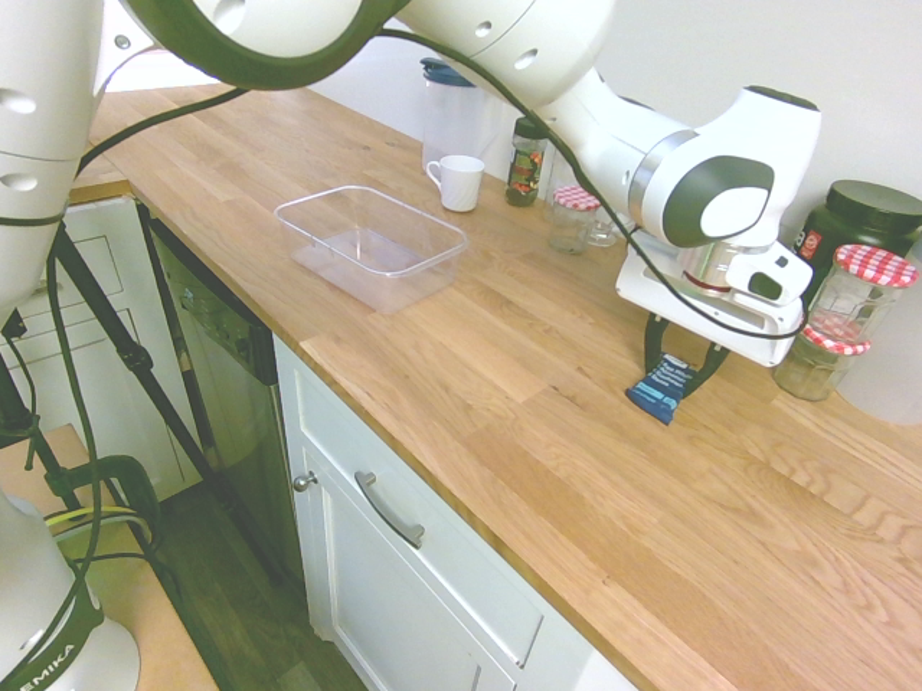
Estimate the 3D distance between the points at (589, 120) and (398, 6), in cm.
29.7
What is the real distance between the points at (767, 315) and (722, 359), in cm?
7.8
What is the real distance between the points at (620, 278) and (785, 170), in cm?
21.5
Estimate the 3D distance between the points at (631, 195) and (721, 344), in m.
0.226
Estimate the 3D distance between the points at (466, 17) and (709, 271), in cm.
37.1
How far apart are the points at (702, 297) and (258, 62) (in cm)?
52.2
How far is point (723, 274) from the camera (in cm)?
55.2
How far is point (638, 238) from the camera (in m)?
0.642
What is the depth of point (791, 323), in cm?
54.3
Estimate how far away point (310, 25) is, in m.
0.207
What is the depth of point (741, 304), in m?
0.579
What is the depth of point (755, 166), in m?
0.457
